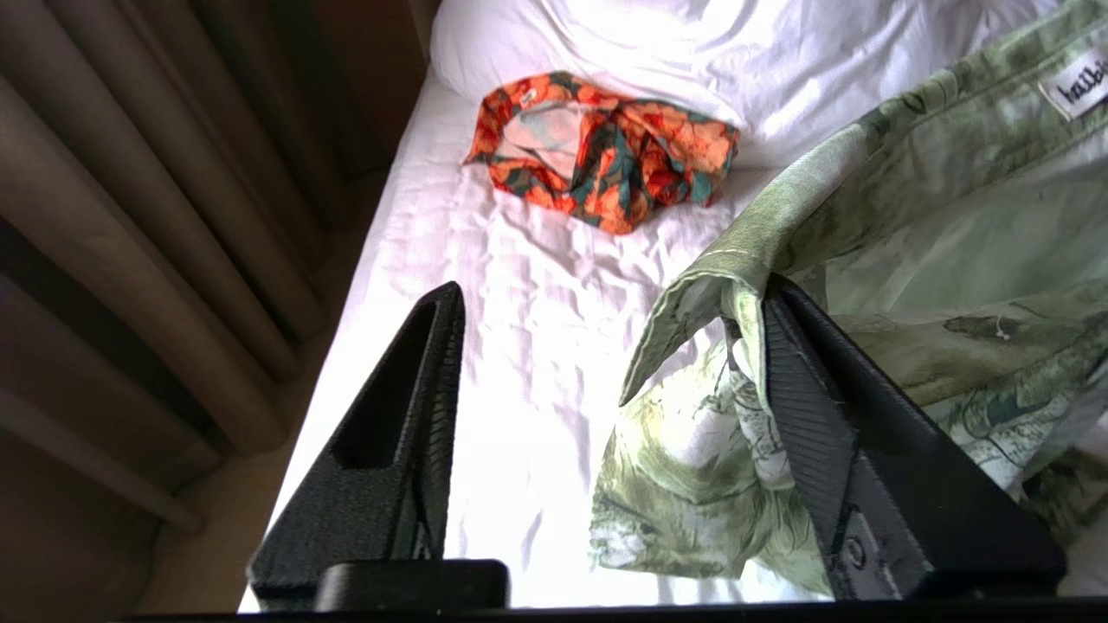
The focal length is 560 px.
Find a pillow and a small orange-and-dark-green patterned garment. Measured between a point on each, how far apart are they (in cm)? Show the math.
Pillow: pixel (786, 66), depth ≈ 79.7 cm
Small orange-and-dark-green patterned garment: pixel (602, 154), depth ≈ 82.1 cm
Gap across the image ≈ 29.2 cm
Depth gap = 82.1 − 79.7 = 2.4 cm
Total distance = √(gap across the image² + depth gap²) = √(29.2² + 2.4²) = 29.3 cm
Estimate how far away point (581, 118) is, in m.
0.859
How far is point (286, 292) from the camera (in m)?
1.443
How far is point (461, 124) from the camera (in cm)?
107.8
